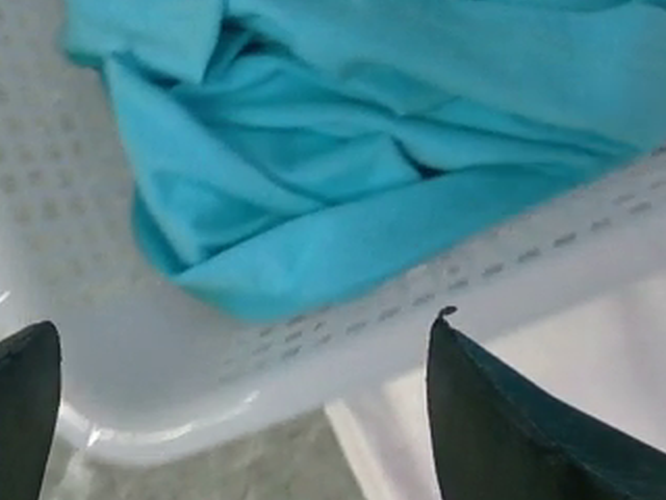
the spot at (533, 276) depth value (cm): 22
measured distance the spot at (660, 67) to the spot at (596, 213) (cm): 5
the spot at (660, 67) depth (from camera) (cm): 24
